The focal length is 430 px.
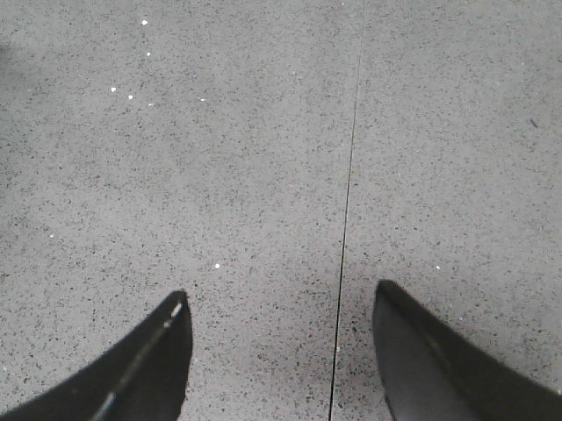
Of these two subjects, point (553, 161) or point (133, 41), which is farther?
point (133, 41)

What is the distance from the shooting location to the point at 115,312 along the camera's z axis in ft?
1.168

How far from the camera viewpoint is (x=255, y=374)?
0.332 m

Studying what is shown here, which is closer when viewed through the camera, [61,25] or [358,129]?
[358,129]

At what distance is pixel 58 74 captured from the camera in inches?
18.37

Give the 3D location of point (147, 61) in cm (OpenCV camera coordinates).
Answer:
(-14.2, -15.0, 47.0)

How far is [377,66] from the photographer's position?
1.494ft

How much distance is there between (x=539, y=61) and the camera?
449 millimetres

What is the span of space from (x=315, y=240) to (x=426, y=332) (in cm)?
29.0

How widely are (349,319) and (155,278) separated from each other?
164 mm

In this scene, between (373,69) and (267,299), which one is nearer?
(267,299)

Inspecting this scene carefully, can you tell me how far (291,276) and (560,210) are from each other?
0.241 meters

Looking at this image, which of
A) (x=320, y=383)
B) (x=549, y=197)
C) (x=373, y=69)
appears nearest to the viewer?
(x=320, y=383)

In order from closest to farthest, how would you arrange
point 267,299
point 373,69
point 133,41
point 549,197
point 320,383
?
point 320,383 → point 267,299 → point 549,197 → point 373,69 → point 133,41

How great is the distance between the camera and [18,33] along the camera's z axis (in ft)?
1.622

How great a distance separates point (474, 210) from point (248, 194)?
0.657 feet

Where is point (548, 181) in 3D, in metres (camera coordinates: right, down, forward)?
(0.242, -0.017, 0.391)

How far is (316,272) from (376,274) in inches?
1.95

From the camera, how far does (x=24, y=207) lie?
401mm

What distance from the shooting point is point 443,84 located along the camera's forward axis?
442 millimetres

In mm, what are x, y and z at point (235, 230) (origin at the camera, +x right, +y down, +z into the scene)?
(-38, 26, 383)

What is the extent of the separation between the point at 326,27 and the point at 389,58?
8.0 cm

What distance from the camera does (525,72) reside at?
44.4 cm
